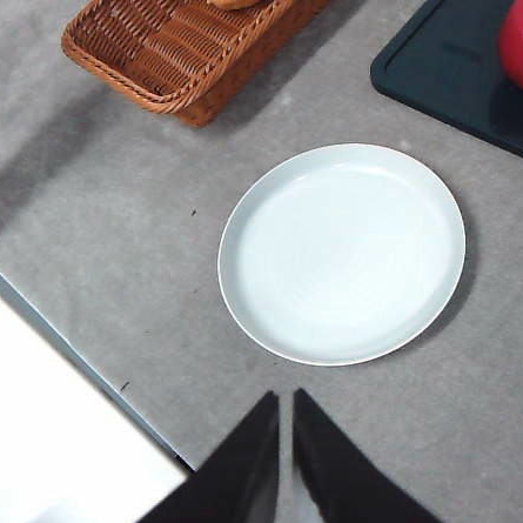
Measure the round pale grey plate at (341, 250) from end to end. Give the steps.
Physical size ≈ 18.6 cm
Endpoints: (218, 255), (465, 255)
Size in pixels = 465 - 218 = 247 px
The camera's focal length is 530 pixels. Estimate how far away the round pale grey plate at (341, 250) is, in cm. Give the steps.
Distance from the camera = focal length · physical size / size in pixels = 530 · 18.6 / 247 = 39.9 cm
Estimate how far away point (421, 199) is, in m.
0.405
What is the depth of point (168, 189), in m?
0.486
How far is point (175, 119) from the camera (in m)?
0.520
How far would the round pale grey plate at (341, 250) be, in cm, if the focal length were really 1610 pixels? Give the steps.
Distance from the camera = focal length · physical size / size in pixels = 1610 · 18.6 / 247 = 121.2 cm
